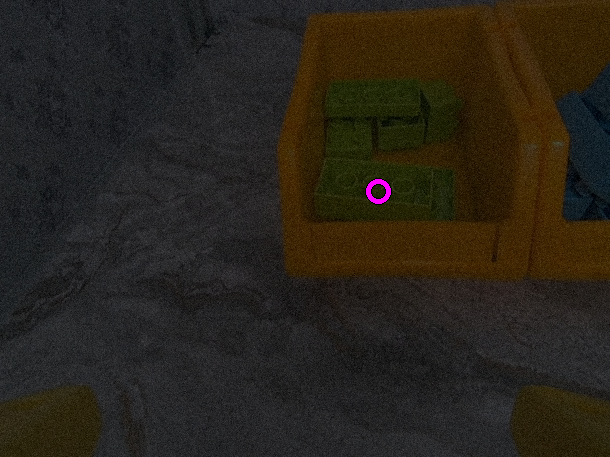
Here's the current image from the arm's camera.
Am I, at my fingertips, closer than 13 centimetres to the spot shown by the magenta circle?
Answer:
no
